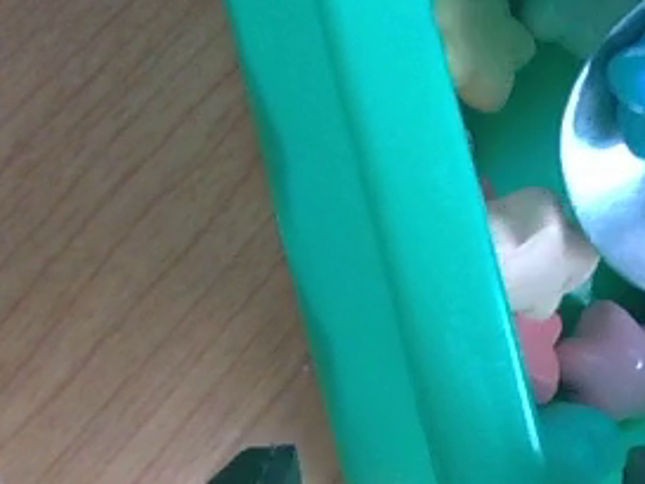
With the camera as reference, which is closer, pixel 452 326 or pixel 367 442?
pixel 452 326

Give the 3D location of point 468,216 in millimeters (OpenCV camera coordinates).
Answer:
(14, -2, 84)

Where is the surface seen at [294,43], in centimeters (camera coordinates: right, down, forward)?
(-0.4, -2.7, 12.4)

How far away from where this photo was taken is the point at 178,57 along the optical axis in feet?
0.511

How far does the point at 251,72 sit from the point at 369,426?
5.9cm

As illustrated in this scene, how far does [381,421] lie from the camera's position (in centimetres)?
13.1

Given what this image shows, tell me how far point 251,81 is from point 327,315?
0.134 ft

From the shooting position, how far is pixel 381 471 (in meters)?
0.139

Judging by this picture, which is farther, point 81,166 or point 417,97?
point 81,166

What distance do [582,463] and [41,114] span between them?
0.341 feet

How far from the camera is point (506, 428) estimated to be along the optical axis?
0.085m

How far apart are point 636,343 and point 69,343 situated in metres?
0.096

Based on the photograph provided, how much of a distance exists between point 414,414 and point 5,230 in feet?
0.235

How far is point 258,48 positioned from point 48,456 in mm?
70

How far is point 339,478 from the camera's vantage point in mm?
163

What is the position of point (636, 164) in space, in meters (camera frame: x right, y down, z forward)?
(0.047, -0.012, 0.134)

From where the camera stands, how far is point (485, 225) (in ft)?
0.280

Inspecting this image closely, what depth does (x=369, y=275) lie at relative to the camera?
0.386 ft

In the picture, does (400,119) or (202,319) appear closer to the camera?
(400,119)

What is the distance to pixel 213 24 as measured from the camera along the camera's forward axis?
0.157 m

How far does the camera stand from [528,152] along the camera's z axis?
0.169 meters
